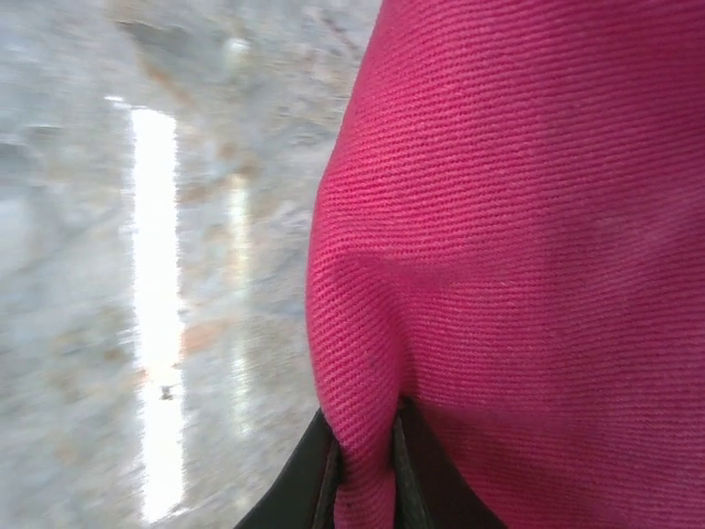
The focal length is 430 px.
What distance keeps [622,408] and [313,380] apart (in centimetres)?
7.3

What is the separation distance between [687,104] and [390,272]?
0.065 meters

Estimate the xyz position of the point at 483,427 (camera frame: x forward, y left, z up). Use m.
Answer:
(0.093, -0.027, -0.035)

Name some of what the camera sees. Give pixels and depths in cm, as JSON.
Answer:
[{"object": "pants", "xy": [518, 254], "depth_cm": 8.3}]

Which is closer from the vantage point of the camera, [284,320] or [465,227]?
[465,227]

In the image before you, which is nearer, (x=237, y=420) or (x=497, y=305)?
(x=497, y=305)

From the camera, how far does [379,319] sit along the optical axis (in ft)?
0.270

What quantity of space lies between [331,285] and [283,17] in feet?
0.249

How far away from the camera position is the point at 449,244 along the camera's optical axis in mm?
82

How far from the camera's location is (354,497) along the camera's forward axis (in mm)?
78

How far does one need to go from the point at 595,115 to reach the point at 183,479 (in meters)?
0.133

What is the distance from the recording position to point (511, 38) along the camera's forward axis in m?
0.076

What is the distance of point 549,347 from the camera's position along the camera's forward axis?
88 mm

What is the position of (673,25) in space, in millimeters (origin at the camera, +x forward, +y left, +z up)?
(78, -57, 43)

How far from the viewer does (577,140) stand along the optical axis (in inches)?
3.09

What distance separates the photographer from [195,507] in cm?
12.0

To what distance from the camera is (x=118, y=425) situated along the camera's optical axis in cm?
11.9
